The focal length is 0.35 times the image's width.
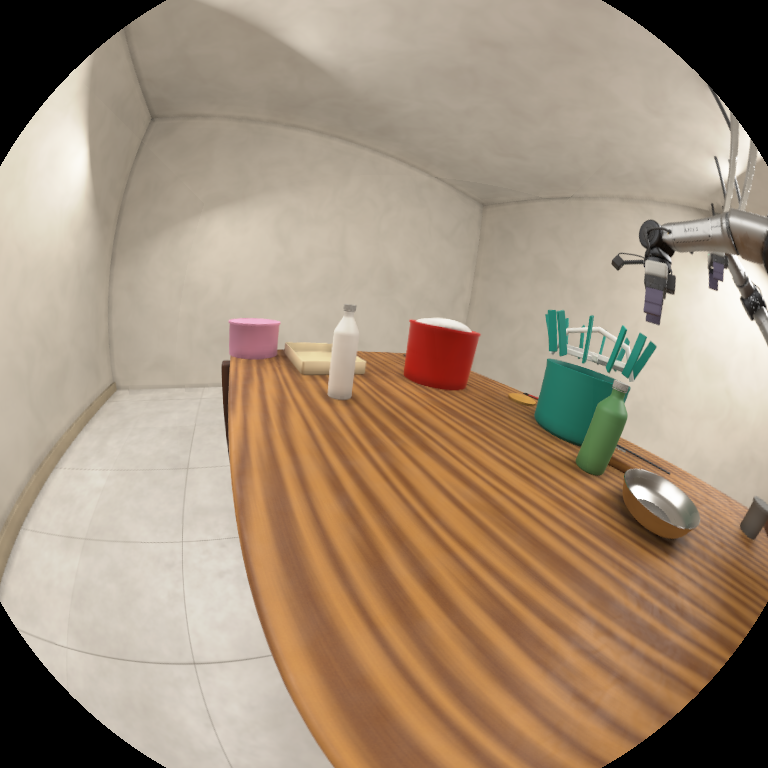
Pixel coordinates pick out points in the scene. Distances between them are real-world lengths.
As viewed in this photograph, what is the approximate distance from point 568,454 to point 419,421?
1.341 ft

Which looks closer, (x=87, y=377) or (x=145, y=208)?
(x=87, y=377)

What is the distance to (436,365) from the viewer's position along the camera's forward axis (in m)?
0.92

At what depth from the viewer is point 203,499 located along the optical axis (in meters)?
1.03

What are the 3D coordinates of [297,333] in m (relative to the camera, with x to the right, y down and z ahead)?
(-0.913, -0.533, 2.675)

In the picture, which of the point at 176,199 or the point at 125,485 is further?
the point at 176,199

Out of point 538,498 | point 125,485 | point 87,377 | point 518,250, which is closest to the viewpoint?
point 538,498

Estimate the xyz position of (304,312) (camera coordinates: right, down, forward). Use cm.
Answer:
(-83.3, -74.9, 263.7)

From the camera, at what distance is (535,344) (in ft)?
9.58

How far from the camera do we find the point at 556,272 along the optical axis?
8.378 ft

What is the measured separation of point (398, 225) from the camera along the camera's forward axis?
2808 millimetres

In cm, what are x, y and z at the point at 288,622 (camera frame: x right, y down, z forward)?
(-8.6, 21.4, 15.9)

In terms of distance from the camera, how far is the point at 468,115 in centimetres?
138.0

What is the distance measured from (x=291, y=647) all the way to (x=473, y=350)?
3.166 ft

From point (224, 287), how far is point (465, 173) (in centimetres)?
308.8

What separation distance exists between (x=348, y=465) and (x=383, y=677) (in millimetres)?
328

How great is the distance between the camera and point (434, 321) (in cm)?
90.8

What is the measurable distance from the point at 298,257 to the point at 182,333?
1.39m

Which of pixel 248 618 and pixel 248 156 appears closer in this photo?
pixel 248 618

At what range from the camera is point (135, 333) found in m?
1.74

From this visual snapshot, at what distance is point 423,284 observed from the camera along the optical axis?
10.743 ft

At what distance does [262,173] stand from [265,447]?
280.1cm

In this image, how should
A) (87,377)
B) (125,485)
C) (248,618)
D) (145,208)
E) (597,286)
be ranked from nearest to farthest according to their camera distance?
(248,618) → (125,485) → (87,377) → (145,208) → (597,286)
